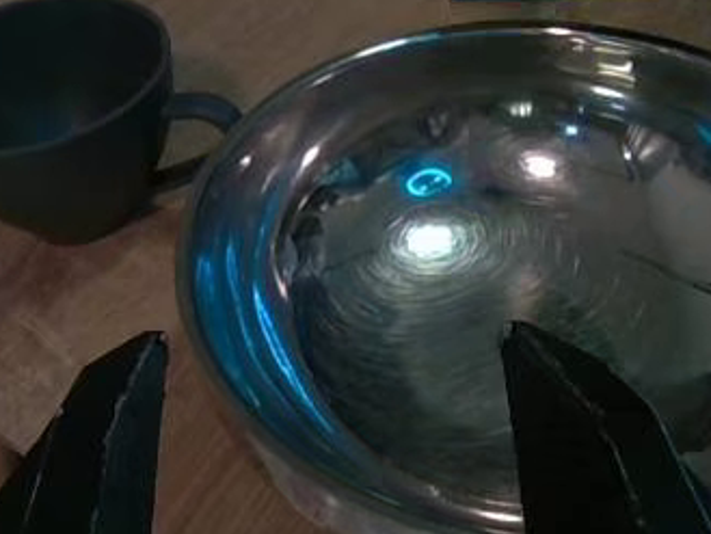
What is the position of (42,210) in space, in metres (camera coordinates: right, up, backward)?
(-0.103, 0.019, -0.282)

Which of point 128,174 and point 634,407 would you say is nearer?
point 634,407

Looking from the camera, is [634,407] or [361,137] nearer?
[634,407]

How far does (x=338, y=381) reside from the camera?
0.235 meters

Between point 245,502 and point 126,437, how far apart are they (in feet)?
0.534

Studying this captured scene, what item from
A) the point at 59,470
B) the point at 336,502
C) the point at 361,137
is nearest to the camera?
the point at 59,470

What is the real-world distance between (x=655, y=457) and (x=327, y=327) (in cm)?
16.6

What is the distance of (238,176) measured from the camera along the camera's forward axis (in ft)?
0.767

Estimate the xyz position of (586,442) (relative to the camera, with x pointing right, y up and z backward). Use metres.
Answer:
(0.022, -0.016, -0.087)

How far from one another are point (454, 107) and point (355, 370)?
0.280ft

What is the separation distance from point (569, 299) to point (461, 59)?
77 mm

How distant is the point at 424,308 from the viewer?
24.9 cm

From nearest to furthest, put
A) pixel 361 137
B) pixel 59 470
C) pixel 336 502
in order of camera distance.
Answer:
pixel 59 470 < pixel 336 502 < pixel 361 137

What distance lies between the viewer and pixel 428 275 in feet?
0.827

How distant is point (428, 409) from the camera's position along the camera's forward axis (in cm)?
22.8

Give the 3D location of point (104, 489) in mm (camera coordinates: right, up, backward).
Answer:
(-22, -20, -77)

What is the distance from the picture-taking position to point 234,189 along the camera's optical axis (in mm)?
234

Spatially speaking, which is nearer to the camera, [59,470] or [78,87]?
[59,470]

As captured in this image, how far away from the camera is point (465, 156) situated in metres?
0.266

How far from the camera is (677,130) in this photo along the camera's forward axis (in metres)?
0.259

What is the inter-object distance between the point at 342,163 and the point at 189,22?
0.190 m

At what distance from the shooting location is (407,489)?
0.625ft

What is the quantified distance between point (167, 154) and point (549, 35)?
0.481ft
